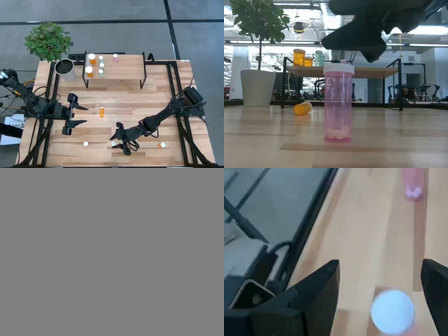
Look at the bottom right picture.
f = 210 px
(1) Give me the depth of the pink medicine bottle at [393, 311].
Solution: Approx. 12.9 cm.
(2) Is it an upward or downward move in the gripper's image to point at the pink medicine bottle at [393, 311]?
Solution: Down.
